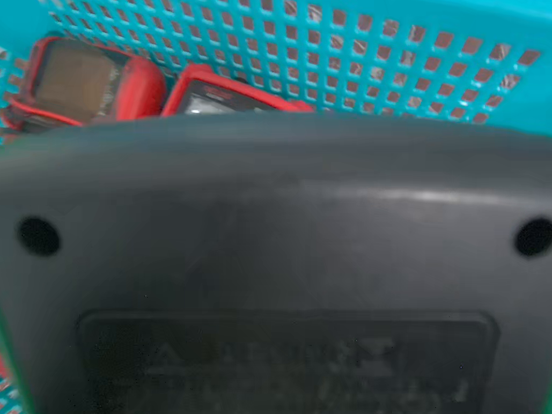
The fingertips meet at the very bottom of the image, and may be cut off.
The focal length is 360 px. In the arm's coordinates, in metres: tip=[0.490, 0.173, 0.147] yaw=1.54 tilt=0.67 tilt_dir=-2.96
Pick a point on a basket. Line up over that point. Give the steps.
Basket: pixel (350, 29)
Where the gripper would land: (298, 363)
Offset right in the picture ≈ 0.022 m
Offset up in the picture ≈ 0.129 m
Picture right, in the arm's axes = (cos(yaw), sin(yaw)) = (cos(1.54), sin(1.54)) = (0.031, 1.000)
Picture up, in the arm's axes = (-sin(yaw), cos(yaw)) = (-1.000, 0.031)
Move = offset right · picture right + offset up · picture up = 0.022 · (0.031, 1.000) + 0.129 · (-1.000, 0.031) = (-0.128, 0.026) m
New position = tip + move = (0.490, 0.173) + (-0.128, 0.026) = (0.362, 0.199) m
Length of the move = √((-0.128)² + 0.026²) = 0.131 m
Lined up before the move (within 0.02 m)? 0.131 ≥ 0.02, so no
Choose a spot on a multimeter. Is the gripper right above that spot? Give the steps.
Multimeter: pixel (86, 81)
Where the gripper would land: (298, 363)
Offset right in the picture ≈ -0.128 m
Offset up in the picture ≈ 0.132 m
Picture right, in the arm's axes = (cos(yaw), sin(yaw)) = (cos(1.54), sin(1.54)) = (0.031, 1.000)
Picture up, in the arm's axes = (-sin(yaw), cos(yaw)) = (-1.000, 0.031)
Move = offset right · picture right + offset up · picture up = -0.128 · (0.031, 1.000) + 0.132 · (-1.000, 0.031) = (-0.136, -0.124) m
New position = tip + move = (0.490, 0.173) + (-0.136, -0.124) = (0.354, 0.049) m
Length of the move = √((-0.136)² + (-0.124)²) = 0.184 m
Lined up (within 0.02 m)? 0.184 ≥ 0.02, so no
